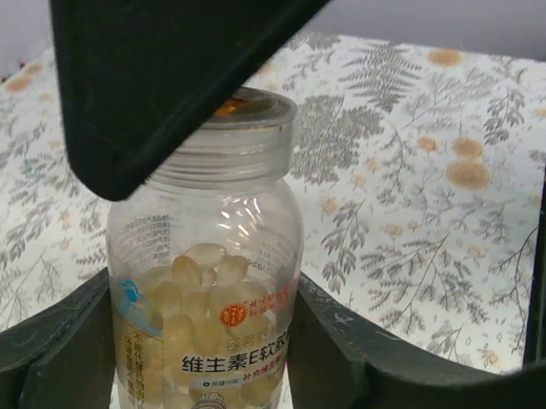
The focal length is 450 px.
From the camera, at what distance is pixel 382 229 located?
435mm

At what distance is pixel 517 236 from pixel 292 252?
38.2 cm

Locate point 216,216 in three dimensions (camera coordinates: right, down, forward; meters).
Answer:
(-0.012, 0.002, 0.093)

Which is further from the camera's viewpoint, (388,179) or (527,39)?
(527,39)

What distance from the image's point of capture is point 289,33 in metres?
0.064

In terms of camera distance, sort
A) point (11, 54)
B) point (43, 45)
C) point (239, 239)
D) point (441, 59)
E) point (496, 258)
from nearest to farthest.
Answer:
point (239, 239) → point (496, 258) → point (441, 59) → point (11, 54) → point (43, 45)

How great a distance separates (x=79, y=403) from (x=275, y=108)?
2.93 inches

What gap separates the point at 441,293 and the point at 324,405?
0.321 meters

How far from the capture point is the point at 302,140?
1.720ft

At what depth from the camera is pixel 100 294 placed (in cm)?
11.1

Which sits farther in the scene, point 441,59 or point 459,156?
point 441,59

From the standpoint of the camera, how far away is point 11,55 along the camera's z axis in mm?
674

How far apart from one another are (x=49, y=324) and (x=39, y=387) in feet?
0.075

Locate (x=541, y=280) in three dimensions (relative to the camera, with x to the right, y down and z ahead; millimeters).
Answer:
(216, 62, 398)

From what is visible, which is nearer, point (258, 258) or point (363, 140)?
point (258, 258)

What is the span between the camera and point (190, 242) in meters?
0.093

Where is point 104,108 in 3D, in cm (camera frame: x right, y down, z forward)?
(-2.8, -1.6, 7.2)

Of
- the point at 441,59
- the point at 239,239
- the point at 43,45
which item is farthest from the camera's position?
the point at 43,45

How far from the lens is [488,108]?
0.551 m

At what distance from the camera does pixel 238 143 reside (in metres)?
0.088

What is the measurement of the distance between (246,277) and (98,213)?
0.399 m

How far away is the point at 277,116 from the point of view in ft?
0.303
